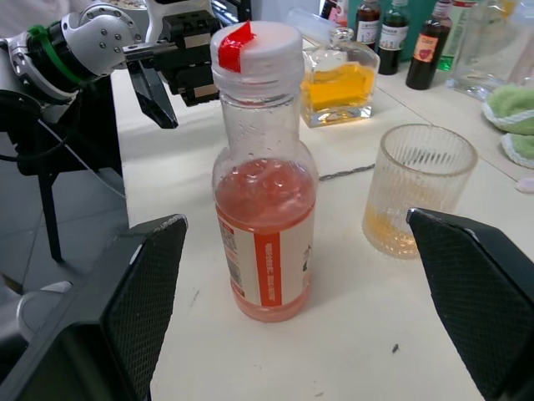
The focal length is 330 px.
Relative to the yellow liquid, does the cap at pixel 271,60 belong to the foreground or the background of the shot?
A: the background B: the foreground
B
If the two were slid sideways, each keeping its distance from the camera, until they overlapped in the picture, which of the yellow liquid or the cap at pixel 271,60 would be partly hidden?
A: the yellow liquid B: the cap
A
